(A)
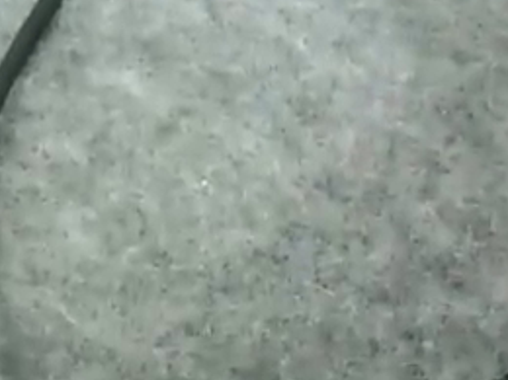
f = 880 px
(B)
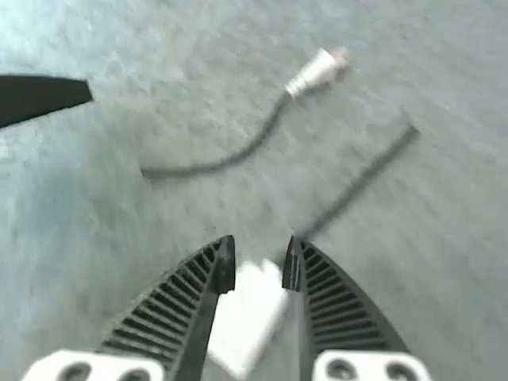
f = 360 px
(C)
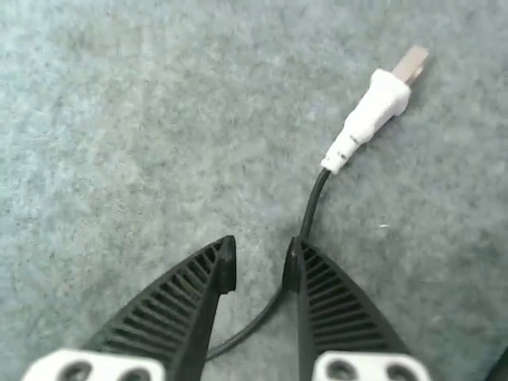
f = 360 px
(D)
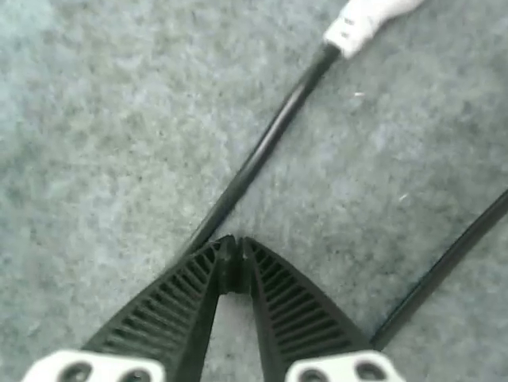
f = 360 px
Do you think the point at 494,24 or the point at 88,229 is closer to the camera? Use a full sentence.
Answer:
Of the point at 494,24 and the point at 88,229, nearest the camera position is the point at 494,24.
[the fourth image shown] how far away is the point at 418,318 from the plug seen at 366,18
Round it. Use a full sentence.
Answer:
The distance of the plug seen at 366,18 from the point at 418,318 is about 4 inches.
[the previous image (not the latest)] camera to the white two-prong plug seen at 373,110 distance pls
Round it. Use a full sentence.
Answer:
The z-distance from the camera to the white two-prong plug seen at 373,110 is 6 inches.
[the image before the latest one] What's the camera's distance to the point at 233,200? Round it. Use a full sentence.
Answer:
The range from the camera to the point at 233,200 is 6 inches.
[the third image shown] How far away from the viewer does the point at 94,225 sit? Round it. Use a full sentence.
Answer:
The point at 94,225 has a depth from the camera of 7 inches.
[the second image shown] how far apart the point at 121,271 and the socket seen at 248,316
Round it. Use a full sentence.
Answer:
The distance of the point at 121,271 from the socket seen at 248,316 is about 3 inches.
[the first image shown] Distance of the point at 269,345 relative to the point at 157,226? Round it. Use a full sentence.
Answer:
Measured in 3D, the distance from the point at 157,226 to the point at 269,345 is 1 inch.
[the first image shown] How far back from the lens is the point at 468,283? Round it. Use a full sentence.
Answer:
The camera is separated from the point at 468,283 by 6 inches.
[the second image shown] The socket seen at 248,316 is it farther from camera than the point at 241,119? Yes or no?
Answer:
No
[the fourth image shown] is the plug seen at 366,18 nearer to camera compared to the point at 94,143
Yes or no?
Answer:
Yes
